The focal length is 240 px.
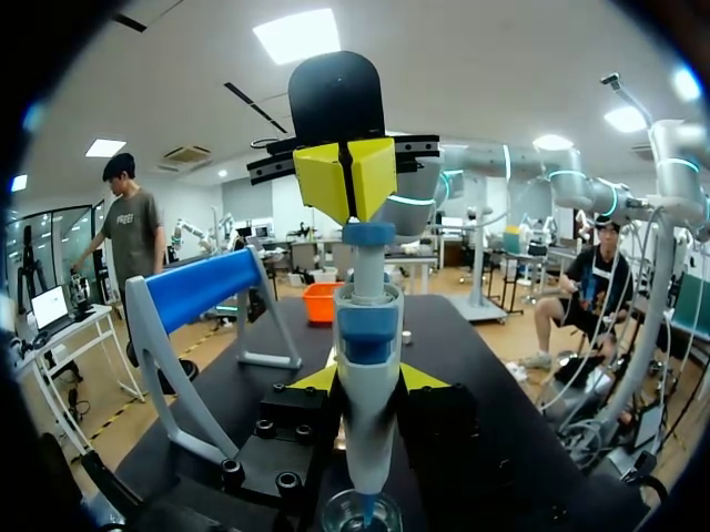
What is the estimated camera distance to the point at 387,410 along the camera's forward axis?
95 millimetres

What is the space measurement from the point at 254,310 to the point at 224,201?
4.53 meters

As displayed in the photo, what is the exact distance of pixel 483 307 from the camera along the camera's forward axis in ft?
8.27

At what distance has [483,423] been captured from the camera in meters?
0.29

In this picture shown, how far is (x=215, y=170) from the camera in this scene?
3.94 m

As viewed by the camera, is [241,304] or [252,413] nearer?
[252,413]

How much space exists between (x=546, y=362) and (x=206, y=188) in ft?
23.40

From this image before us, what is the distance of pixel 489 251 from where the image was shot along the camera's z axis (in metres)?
2.69

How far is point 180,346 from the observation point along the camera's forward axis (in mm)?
1817

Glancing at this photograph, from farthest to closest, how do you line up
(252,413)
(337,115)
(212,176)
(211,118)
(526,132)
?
1. (212,176)
2. (526,132)
3. (211,118)
4. (252,413)
5. (337,115)

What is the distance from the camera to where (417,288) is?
3522 millimetres

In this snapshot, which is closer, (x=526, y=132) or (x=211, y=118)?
(x=211, y=118)

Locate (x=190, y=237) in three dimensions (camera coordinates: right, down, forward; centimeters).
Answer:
(-391.6, -88.5, 410.1)

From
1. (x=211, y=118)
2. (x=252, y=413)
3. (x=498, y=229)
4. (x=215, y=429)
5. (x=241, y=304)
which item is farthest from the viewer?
(x=498, y=229)

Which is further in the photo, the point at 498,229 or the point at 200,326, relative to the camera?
the point at 498,229

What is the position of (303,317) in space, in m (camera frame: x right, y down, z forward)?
(-0.212, 0.134, 0.761)

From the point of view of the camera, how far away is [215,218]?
2640 millimetres

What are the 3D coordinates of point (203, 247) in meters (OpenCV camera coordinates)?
(-2.004, -0.367, 2.375)

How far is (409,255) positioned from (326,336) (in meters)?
1.56

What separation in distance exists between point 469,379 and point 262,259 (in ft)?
7.66

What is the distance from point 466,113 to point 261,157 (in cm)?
366.1

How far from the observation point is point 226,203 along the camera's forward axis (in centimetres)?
540.6

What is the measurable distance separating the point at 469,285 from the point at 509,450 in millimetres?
3943
